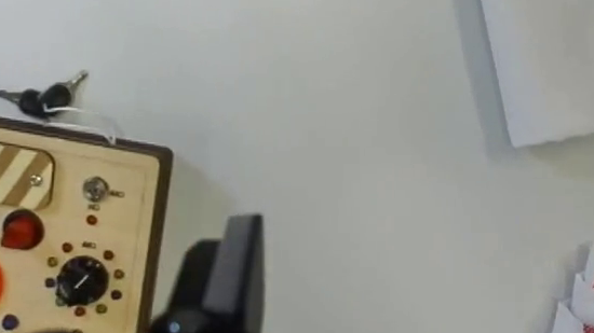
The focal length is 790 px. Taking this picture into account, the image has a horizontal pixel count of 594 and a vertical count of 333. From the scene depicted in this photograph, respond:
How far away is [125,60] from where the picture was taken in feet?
1.500

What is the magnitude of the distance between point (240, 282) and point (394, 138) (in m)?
0.330

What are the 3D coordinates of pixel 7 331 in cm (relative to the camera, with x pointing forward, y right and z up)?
(45.9, -16.5, -9.4)

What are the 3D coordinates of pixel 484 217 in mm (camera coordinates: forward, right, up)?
(451, 108, -29)

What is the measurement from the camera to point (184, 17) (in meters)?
0.451

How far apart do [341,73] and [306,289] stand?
0.422 ft

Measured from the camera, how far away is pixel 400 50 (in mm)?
443

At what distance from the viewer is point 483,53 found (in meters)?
0.440

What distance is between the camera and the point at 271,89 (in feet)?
1.484

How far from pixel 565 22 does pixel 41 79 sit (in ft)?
0.975

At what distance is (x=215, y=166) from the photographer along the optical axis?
1.513 feet

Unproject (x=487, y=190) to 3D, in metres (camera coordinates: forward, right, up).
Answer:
(0.449, 0.109, -0.014)

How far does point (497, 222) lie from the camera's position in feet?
1.480

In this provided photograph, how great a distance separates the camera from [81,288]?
44.2cm

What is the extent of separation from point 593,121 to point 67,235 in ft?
0.978

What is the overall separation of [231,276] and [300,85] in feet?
1.075

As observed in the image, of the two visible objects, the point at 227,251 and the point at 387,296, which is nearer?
the point at 227,251

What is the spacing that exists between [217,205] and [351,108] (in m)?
0.097

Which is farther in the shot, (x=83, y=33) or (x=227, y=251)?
(x=83, y=33)

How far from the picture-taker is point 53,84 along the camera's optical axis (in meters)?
0.464

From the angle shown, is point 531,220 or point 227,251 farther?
point 531,220
